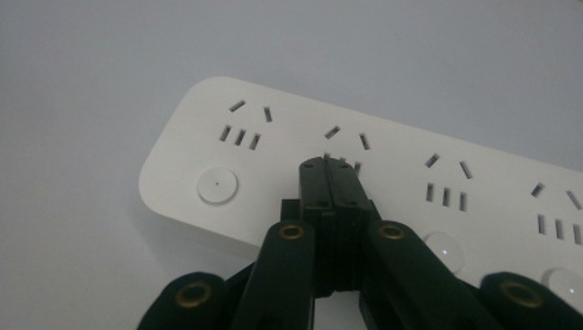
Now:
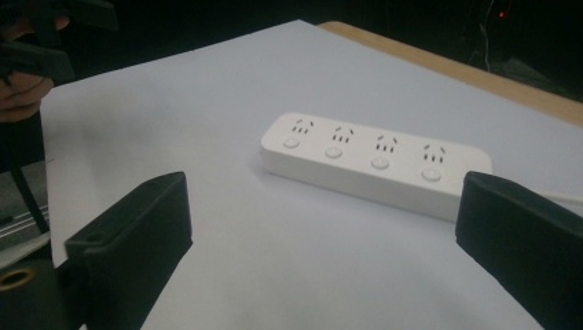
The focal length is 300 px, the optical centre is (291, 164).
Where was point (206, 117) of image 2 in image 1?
[37, 65]
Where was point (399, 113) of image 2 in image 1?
[436, 54]
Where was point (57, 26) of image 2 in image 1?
out of view
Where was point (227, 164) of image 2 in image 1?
[81, 208]
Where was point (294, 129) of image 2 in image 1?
[227, 137]
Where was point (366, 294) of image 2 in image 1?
out of view
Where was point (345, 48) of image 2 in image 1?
out of view
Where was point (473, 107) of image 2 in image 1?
[567, 40]
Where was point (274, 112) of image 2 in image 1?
[188, 49]
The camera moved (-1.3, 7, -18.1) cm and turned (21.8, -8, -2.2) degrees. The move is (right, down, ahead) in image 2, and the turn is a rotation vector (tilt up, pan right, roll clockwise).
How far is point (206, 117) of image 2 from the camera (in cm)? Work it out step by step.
Same point in image 1: (37, 65)
Lens distortion: small
Without the rotation = (37, 65) rotated by (-21.8, 8, 2.2) degrees = (113, 179)
Shift in x = 113 − 206 = -93 px
Pixels from centre = 113 − 291 = -178 px
Depth = (focal length × move right − pixels from centre × move ahead) ÷ shift = (300 × (-1.3) − (-178) × (-18.1)) ÷ (-93) = (-390 − 3221.8) ÷ (-93) = -3611.8 ÷ (-93) = 38.8 cm
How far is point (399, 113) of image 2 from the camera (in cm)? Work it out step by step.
Same point in image 1: (436, 54)
Lens distortion: small
Without the rotation = (436, 54) rotated by (-21.8, 8, 2.2) degrees = (483, 176)
Shift in x = 483 − 399 = 84 px
Pixels from centre = 483 − 291 = 192 px
Depth = (focal length × move right − pixels from centre × move ahead) ÷ shift = (300 × (-1.3) − 192 × (-18.1)) ÷ 84 = (-390 − (-3475.2)) ÷ 84 = 3085.2 ÷ 84 = 36.7 cm
